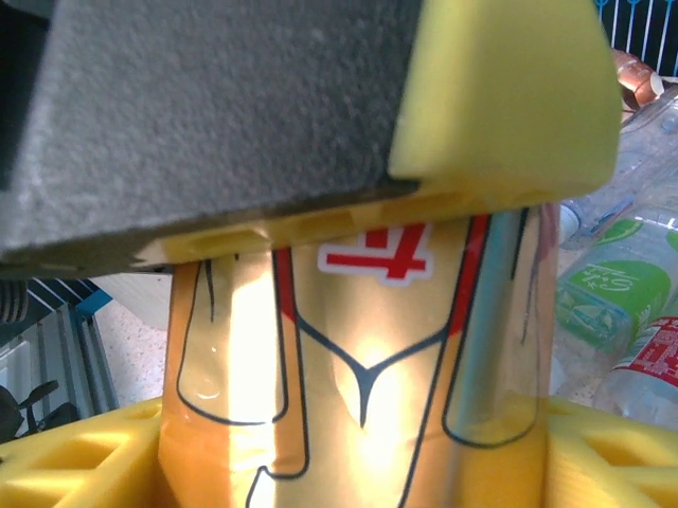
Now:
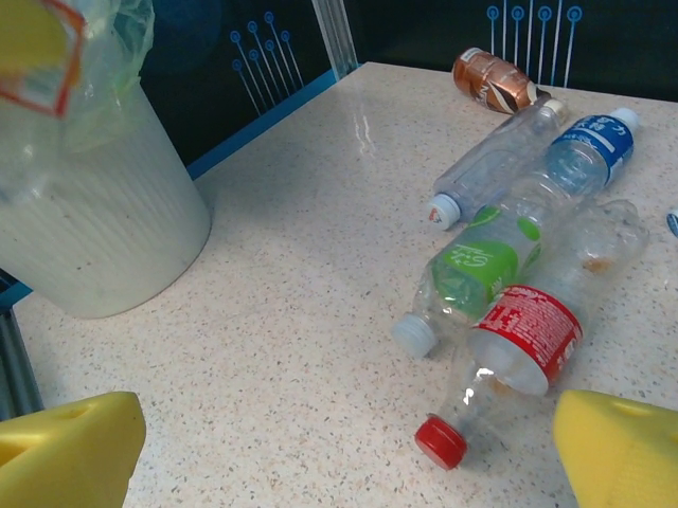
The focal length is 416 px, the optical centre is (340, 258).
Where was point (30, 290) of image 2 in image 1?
[110, 298]
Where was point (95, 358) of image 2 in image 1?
hidden
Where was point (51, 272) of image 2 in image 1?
[133, 283]
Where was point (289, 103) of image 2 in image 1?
hidden
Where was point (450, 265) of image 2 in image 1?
[583, 288]
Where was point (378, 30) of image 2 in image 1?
hidden
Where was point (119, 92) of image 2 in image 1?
hidden
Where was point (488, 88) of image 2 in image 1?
hidden
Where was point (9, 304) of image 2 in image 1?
[91, 310]
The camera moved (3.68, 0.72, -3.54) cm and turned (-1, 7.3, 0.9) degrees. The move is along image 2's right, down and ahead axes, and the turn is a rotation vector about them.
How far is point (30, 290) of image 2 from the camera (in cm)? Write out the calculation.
In image 1: (110, 298)
Lens distortion: small
Corrected for the turn = (110, 298) rotated by (1, -7.3, -0.9) degrees = (36, 298)
Parallax in y = 298 - 290 = 8 px, too small to triangulate
Estimated depth ≈ 56.9 cm
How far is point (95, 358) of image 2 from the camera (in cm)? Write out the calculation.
In image 1: hidden, so can't triangulate
Estimated depth ≈ 43.8 cm
